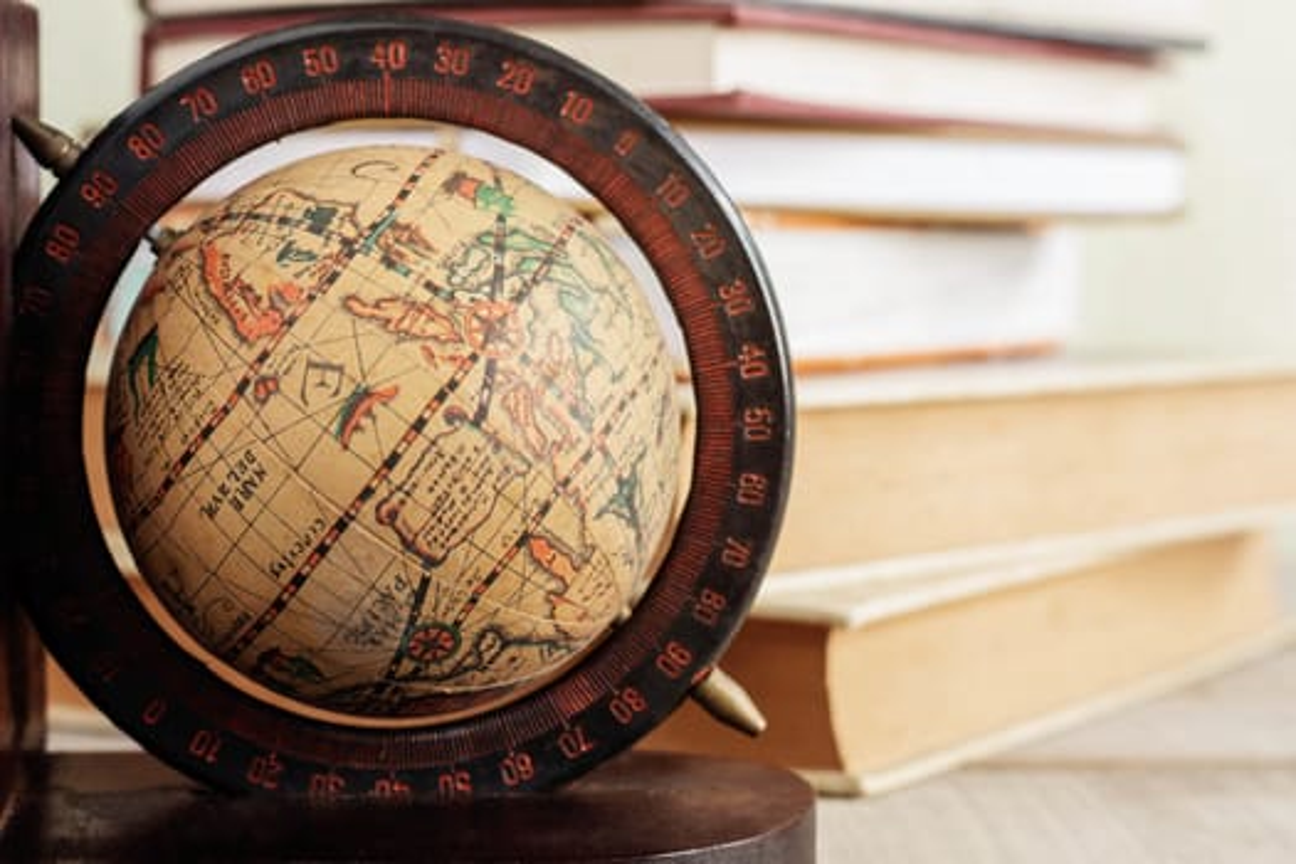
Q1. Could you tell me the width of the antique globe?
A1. approx. 9.4 centimetres

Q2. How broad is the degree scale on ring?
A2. approx. 13.8 centimetres

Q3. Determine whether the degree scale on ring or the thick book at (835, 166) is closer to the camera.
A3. the degree scale on ring

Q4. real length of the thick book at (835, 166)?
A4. approx. 21.6 centimetres

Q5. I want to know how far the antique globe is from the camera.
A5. approx. 51.1 centimetres

